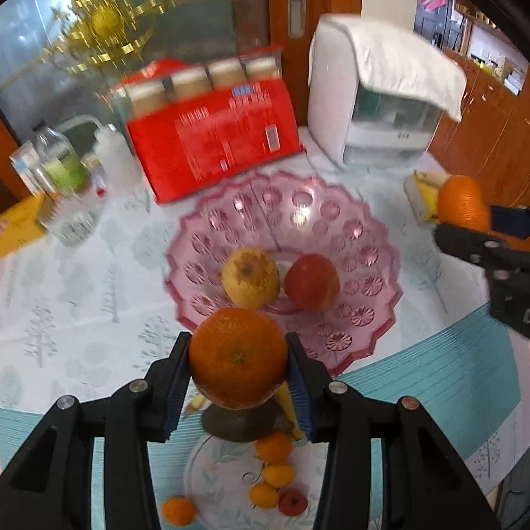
1. How broad is the orange at (x=239, y=350), in m? Digits only.
0.041
